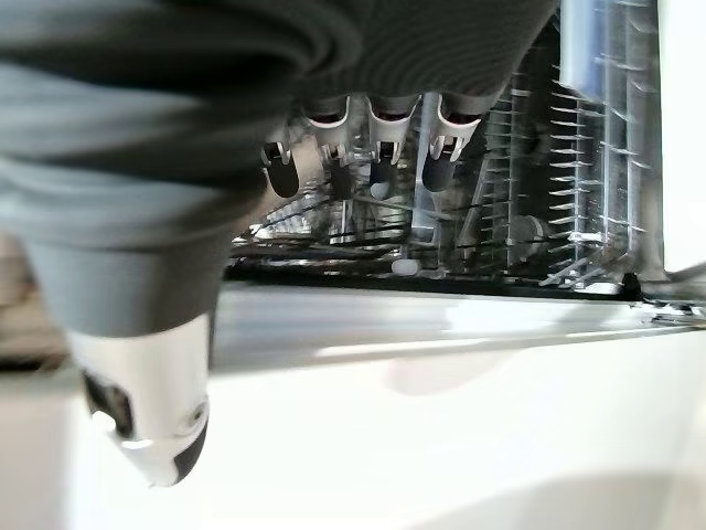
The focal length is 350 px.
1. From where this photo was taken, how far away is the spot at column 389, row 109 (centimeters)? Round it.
Close to 13 centimeters.
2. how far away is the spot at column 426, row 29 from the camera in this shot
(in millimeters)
Its depth is about 62 millimeters.
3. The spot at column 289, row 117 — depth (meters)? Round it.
0.15 meters, roughly.
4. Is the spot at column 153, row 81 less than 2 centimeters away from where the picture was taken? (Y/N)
N
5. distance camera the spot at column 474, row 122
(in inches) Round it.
I'd estimate 5 inches.
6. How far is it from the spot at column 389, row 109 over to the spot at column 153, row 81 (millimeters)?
Roughly 100 millimeters in a straight line.
